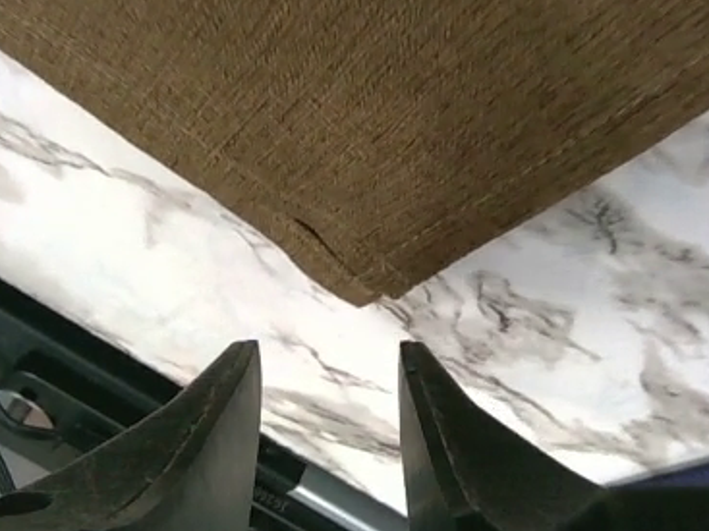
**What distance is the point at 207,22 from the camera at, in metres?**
0.135 metres or so.

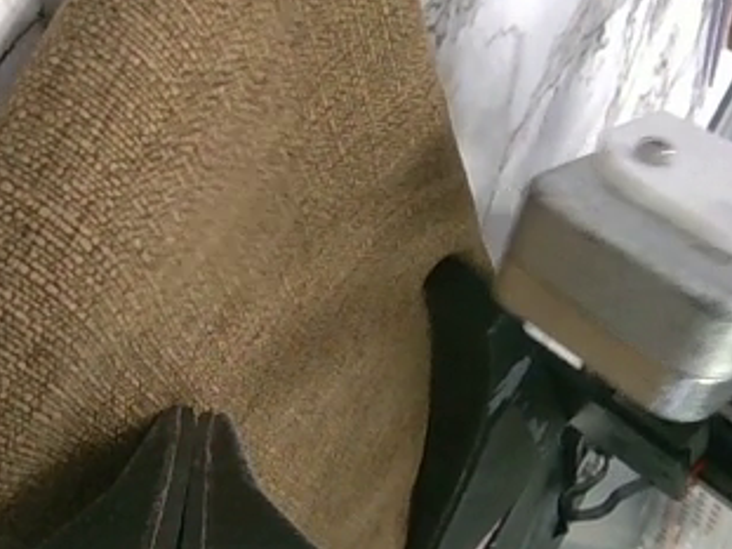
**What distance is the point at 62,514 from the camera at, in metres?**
0.117 metres or so.

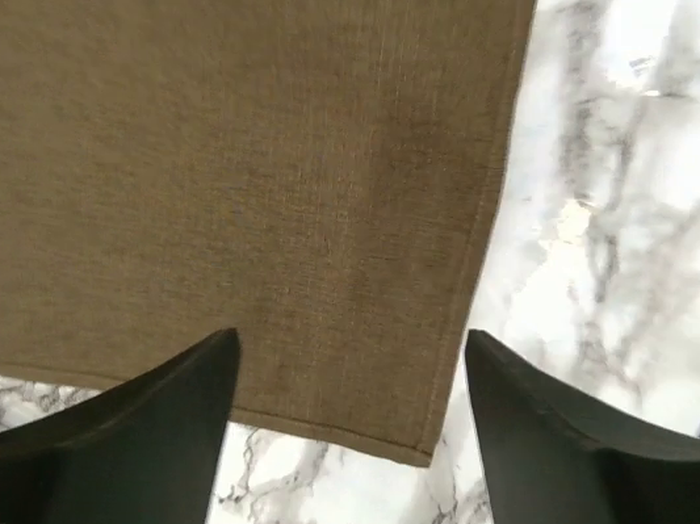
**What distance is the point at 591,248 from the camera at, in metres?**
0.222 metres or so.

